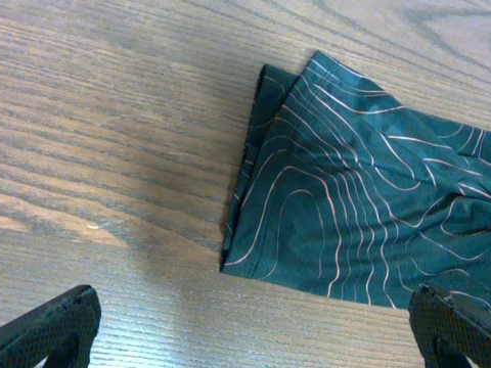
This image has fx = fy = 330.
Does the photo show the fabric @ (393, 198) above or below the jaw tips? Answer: above
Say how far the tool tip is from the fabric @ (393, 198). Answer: 18.7cm
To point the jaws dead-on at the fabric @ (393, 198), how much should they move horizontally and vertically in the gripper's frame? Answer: right 10.3cm / down 4.7cm
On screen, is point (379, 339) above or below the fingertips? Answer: below
